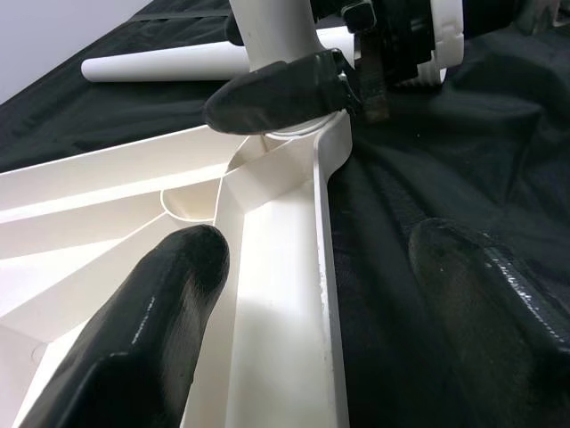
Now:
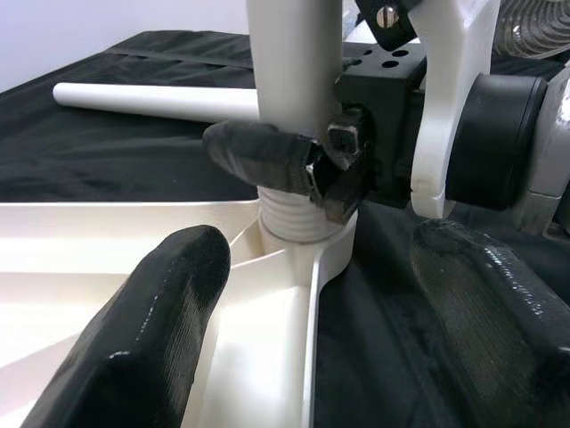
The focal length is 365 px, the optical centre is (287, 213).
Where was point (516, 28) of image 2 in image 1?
out of view
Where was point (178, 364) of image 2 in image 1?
on the gripper
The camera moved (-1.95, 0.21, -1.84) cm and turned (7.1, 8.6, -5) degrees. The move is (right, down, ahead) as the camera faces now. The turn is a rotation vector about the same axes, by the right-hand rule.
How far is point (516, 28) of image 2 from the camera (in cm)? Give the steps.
Same point in image 1: out of view, so can't triangulate
Depth ≈ 46.2 cm
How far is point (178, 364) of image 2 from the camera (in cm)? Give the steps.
Same point in image 1: it moves with the camera, so can't triangulate
Depth ≈ 6.6 cm
